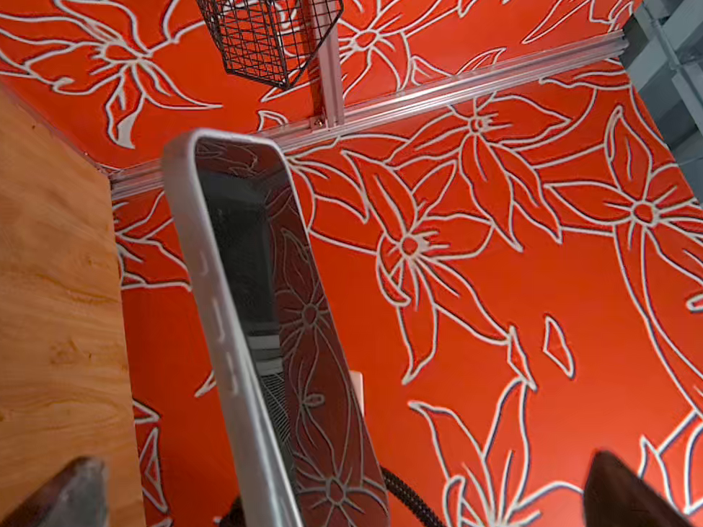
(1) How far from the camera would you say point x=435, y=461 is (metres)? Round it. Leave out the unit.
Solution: 0.75
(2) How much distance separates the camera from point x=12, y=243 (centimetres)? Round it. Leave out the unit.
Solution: 50
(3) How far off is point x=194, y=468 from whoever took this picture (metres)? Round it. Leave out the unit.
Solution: 0.75
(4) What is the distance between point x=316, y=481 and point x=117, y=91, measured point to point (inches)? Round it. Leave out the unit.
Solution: 25
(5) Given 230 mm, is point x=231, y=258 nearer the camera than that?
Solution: Yes
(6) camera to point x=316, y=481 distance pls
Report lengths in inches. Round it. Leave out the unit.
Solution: 6
